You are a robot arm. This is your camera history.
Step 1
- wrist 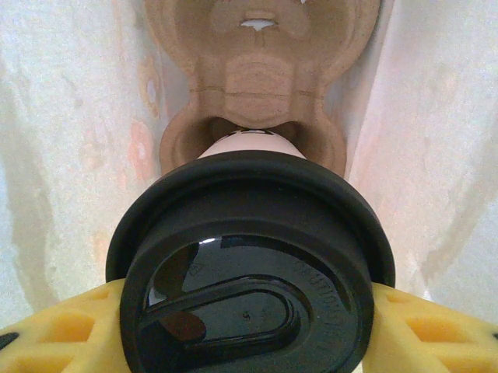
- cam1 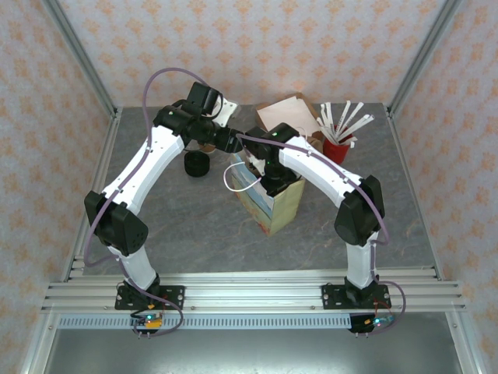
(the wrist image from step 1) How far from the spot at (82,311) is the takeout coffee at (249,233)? Around 0.044 m, point to point.
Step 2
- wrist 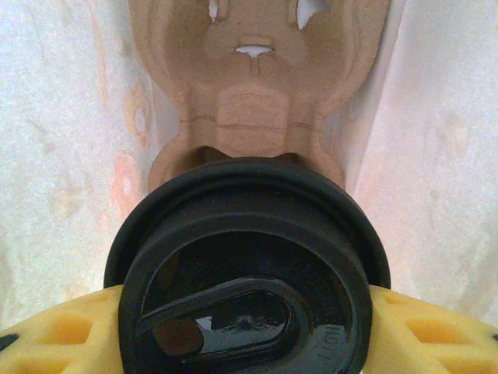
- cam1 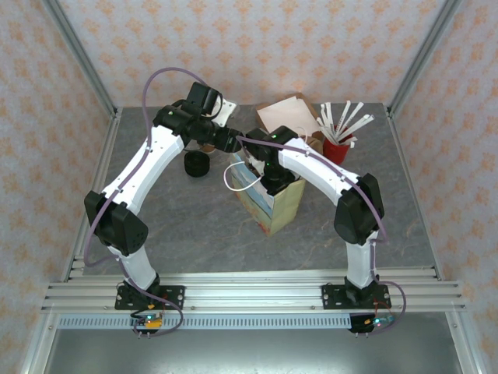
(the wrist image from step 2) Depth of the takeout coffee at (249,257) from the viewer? I'd say 0.075 m.
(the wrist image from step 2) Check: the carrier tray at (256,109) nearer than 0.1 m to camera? No
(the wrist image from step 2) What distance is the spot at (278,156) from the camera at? Roughly 0.163 m.
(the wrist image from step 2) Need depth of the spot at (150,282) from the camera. It's 0.072 m away.
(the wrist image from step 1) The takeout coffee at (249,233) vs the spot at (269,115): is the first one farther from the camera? No
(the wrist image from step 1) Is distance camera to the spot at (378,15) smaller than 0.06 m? No
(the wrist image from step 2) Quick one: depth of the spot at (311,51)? I'd estimate 0.162 m.
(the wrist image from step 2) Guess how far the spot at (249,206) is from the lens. The spot at (249,206) sits about 0.072 m away.
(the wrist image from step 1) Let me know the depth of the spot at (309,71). It's roughly 0.156 m from the lens.
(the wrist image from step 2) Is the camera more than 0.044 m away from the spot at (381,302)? Yes
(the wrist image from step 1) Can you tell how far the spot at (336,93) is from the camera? Roughly 0.187 m from the viewpoint.
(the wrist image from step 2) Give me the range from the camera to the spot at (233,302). It's about 0.079 m away.
